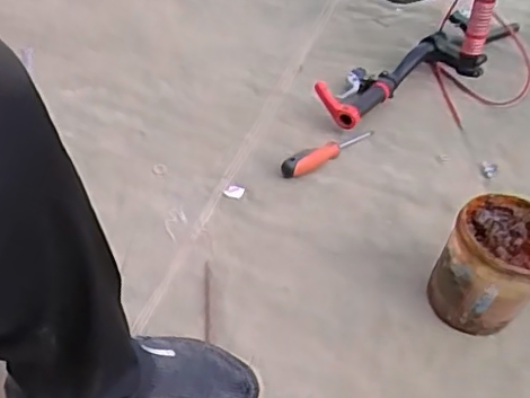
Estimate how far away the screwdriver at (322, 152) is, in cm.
95.7
